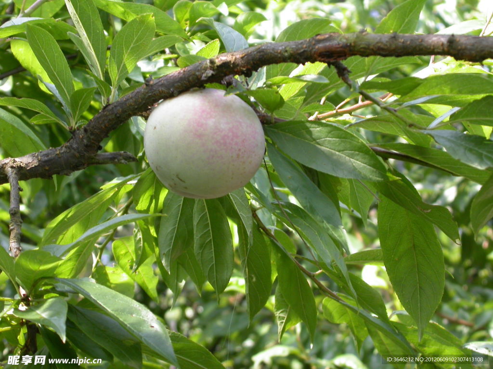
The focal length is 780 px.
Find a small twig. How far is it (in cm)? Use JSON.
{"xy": [14, 210], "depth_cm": 38.2}
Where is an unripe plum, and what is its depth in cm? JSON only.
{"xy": [204, 143], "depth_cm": 31.8}
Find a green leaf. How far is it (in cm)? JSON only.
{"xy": [411, 260], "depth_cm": 37.8}
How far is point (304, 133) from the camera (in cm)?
33.3
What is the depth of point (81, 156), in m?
0.383
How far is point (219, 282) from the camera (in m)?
0.396
